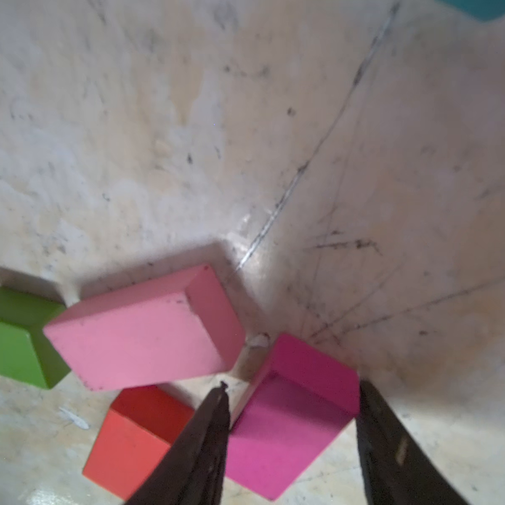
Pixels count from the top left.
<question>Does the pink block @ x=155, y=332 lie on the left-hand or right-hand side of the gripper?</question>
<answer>From what I can see, left.</answer>
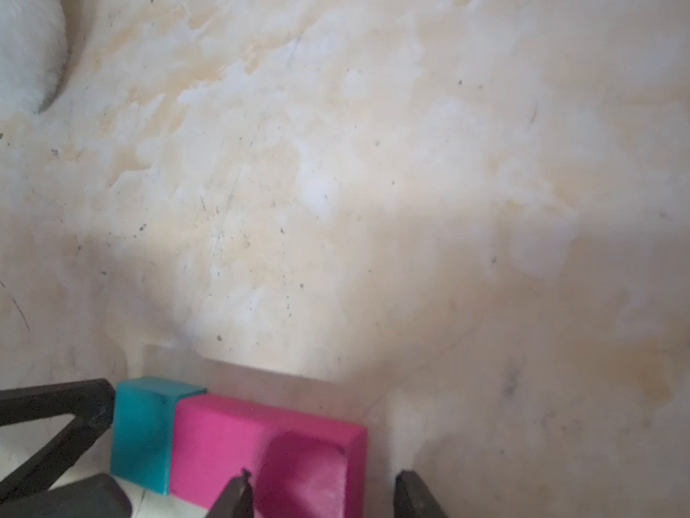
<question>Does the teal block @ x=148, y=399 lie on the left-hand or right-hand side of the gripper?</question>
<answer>From what I can see, left.</answer>
